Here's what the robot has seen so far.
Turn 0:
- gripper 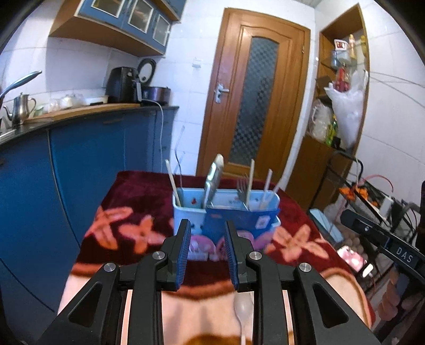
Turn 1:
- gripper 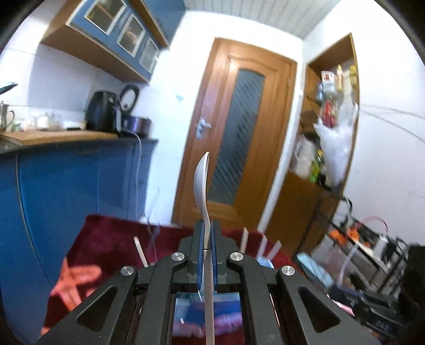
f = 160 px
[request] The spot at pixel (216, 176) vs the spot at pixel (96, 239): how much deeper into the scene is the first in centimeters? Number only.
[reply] 115.1
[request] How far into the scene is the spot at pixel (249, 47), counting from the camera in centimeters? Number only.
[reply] 115.3
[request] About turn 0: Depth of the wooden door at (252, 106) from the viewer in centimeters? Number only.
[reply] 131.0
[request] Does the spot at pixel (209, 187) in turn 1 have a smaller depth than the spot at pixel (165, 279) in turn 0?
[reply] no
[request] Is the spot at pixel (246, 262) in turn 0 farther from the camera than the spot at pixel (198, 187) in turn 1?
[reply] no
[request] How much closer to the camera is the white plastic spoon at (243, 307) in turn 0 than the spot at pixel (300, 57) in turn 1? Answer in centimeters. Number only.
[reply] 96.4
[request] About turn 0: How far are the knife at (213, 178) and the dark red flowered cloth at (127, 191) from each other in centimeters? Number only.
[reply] 26.3
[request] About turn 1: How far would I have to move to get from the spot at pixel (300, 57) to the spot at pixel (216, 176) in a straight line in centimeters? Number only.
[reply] 156.6
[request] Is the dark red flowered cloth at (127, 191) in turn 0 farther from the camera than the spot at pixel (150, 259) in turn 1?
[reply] yes
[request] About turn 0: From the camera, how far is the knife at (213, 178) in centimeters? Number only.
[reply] 28.0
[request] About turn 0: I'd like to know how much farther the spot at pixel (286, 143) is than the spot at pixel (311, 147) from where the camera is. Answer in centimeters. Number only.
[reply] 34.3
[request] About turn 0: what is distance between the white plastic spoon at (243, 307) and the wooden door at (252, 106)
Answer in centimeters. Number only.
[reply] 145.1
